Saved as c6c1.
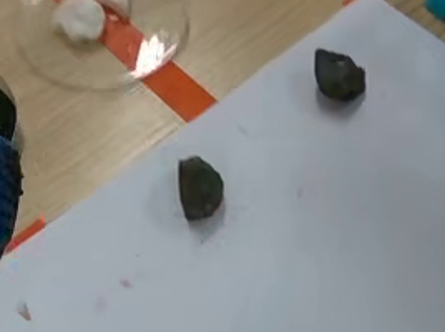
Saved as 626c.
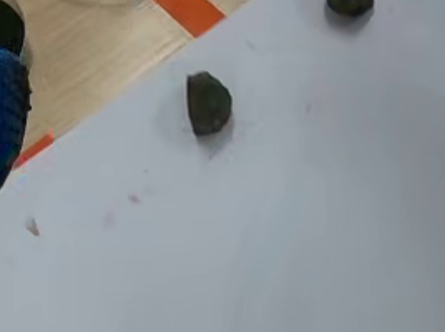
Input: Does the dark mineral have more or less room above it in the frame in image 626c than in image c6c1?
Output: Less
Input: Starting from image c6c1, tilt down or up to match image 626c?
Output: Down
